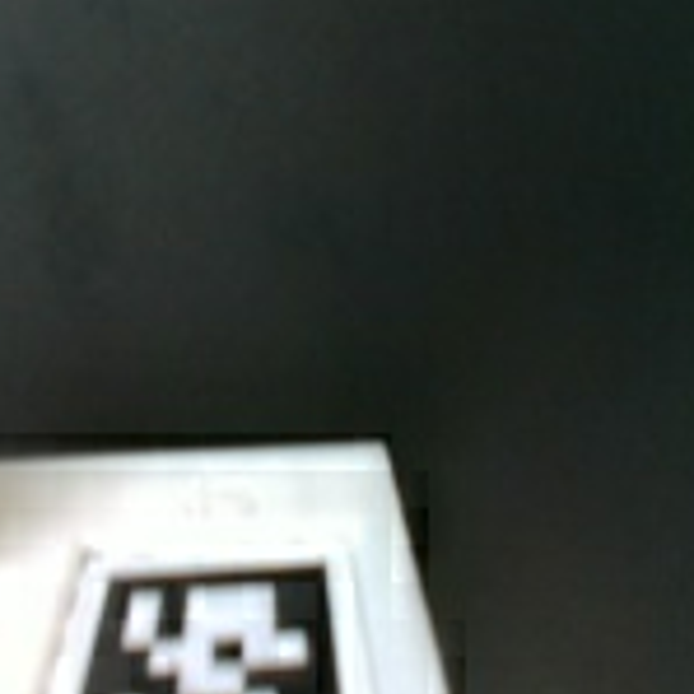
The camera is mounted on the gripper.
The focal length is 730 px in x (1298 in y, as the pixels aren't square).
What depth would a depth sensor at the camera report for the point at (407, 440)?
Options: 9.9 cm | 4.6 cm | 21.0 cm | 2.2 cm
9.9 cm

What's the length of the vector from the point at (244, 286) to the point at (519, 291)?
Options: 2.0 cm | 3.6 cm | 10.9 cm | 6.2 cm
3.6 cm

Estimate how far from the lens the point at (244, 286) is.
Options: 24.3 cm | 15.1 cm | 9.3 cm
9.3 cm

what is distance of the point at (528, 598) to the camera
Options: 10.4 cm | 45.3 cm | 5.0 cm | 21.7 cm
10.4 cm

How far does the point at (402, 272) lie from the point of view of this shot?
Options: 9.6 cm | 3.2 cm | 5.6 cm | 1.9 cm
9.6 cm

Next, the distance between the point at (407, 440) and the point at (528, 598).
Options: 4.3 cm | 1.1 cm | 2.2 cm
2.2 cm

